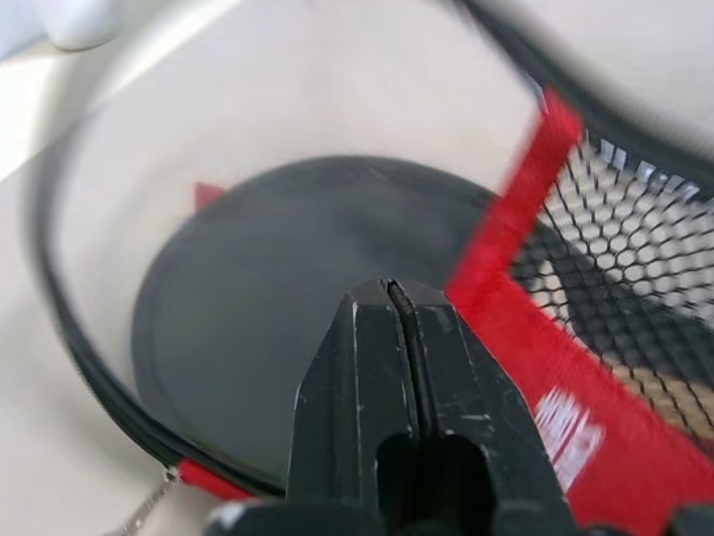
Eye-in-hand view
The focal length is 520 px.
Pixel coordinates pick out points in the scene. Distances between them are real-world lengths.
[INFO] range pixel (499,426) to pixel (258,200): 9 inches
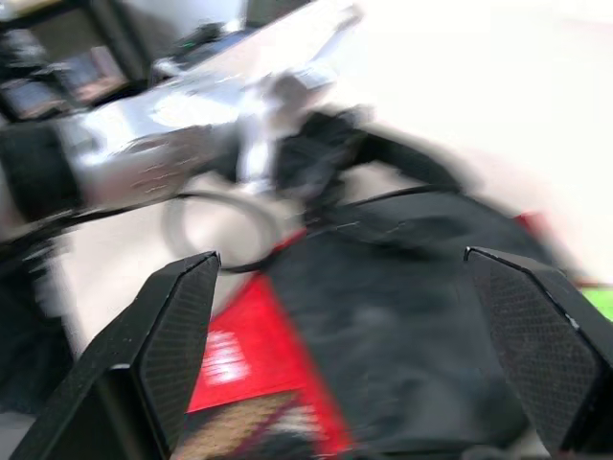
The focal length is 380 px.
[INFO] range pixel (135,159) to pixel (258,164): 3 inches
